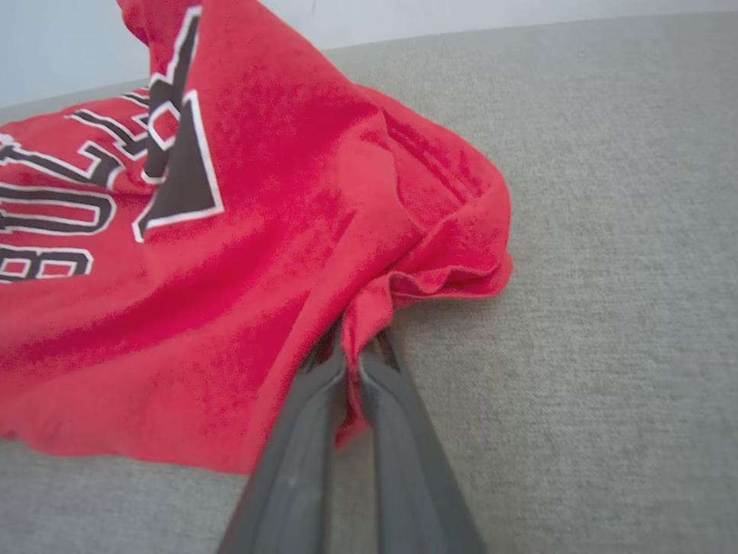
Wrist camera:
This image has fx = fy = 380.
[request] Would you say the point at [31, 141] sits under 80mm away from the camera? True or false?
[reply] false
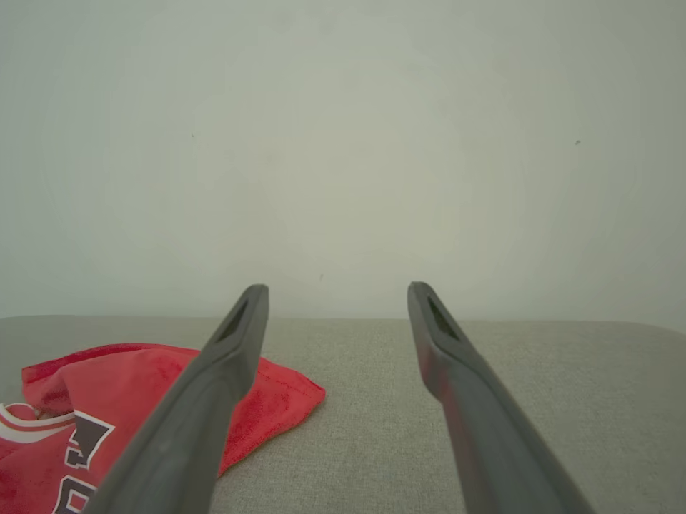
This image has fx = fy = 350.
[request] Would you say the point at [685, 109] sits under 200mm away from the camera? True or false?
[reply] false
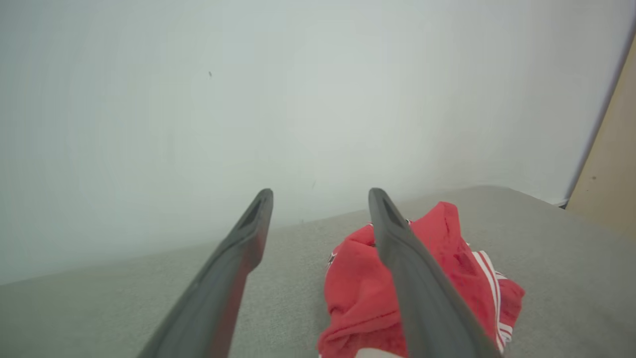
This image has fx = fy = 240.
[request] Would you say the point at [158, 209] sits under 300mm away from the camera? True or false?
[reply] false
